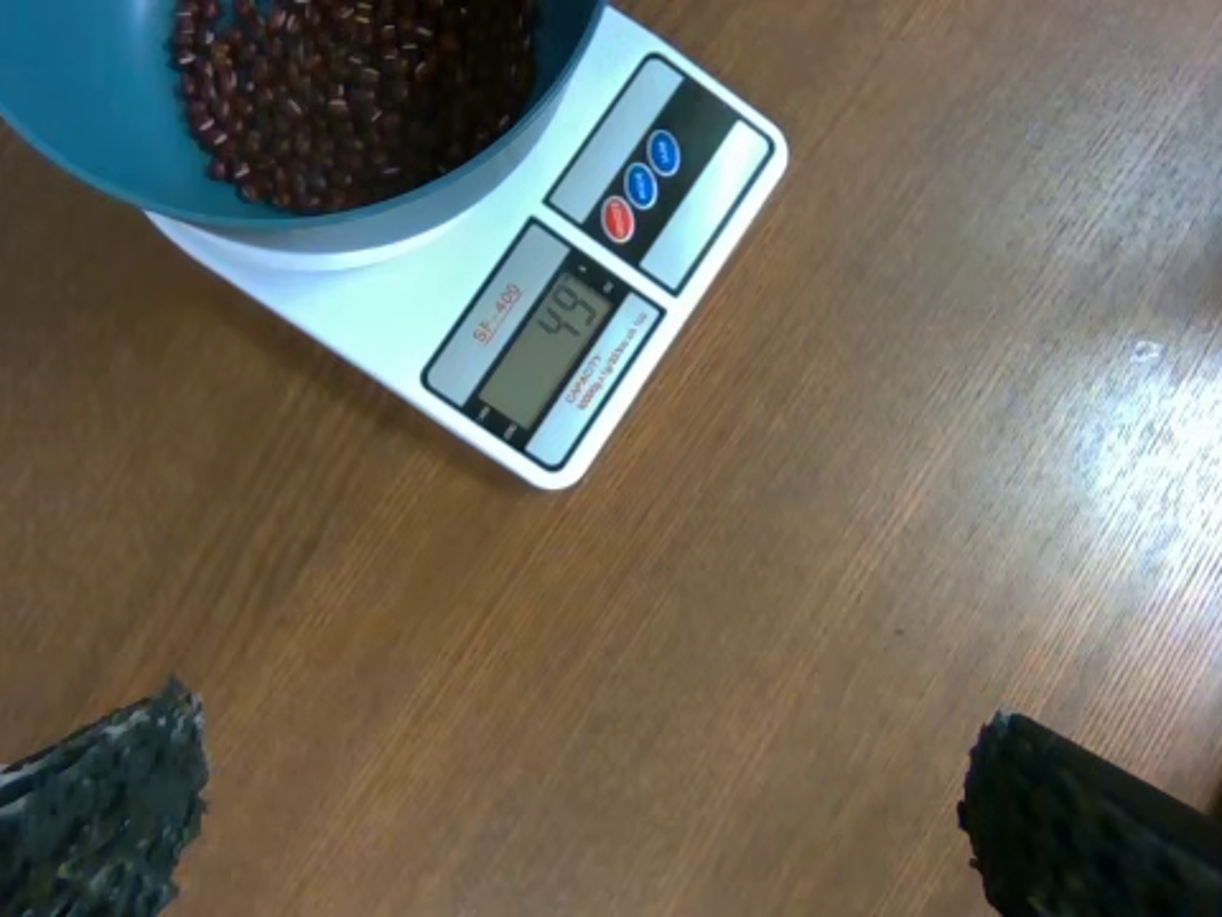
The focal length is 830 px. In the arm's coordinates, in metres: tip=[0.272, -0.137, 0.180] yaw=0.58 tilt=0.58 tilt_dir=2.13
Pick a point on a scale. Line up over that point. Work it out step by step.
Scale: pixel (548, 342)
Where the gripper would land: (587, 628)
Offset right in the picture ≈ -0.014 m
Offset up in the picture ≈ 0.095 m
Picture right, in the arm's axes = (cos(yaw), sin(yaw)) = (cos(0.58), sin(0.58)) = (0.836, 0.548)
Picture up, in the arm's axes = (-sin(yaw), cos(yaw)) = (-0.548, 0.836)
Move = offset right × picture right + offset up × picture up = -0.014 × (0.836, 0.548) + 0.095 × (-0.548, 0.836) = (-0.064, 0.072) m
New position = tip + move = (0.272, -0.137) + (-0.064, 0.072) = (0.208, -0.065) m
Distance to move = √((-0.064)² + 0.072²) = 0.096 m
Lined up before moving (within 0.02 m)? 0.096 ≥ 0.02, so no
